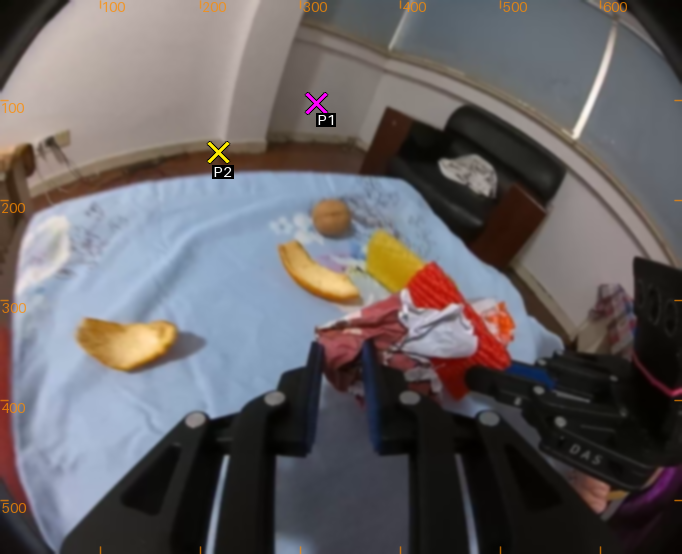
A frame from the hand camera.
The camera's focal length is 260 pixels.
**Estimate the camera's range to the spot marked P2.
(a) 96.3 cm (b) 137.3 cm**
b

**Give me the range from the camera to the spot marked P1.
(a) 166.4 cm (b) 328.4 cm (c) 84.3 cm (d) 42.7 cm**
a

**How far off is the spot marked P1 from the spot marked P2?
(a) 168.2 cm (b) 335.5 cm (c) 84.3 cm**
c

